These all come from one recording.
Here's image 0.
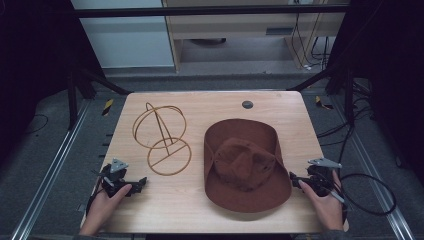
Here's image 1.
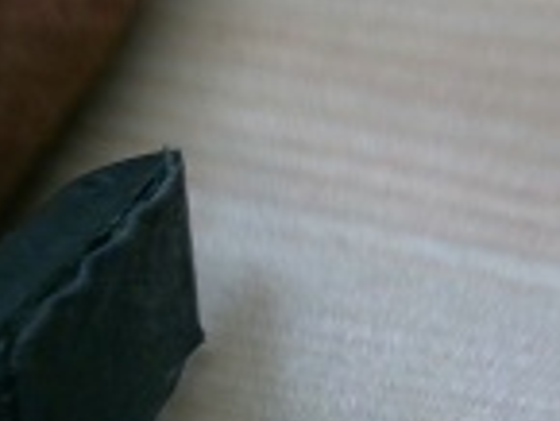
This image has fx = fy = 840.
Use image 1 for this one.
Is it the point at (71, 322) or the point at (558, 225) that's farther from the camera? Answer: The point at (558, 225).
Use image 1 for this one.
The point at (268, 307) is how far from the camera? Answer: ~14.1 centimetres.
